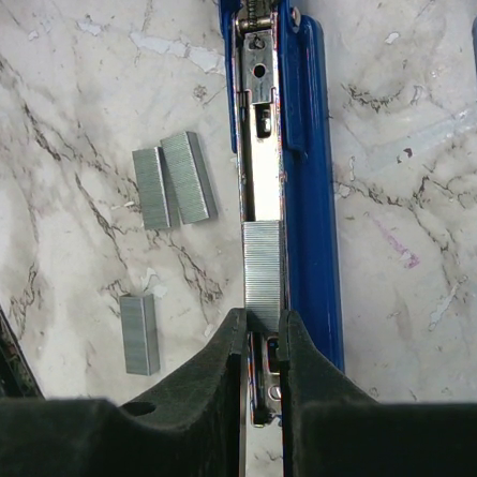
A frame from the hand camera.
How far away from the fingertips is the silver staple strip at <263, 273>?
My estimate: 1.5 cm.
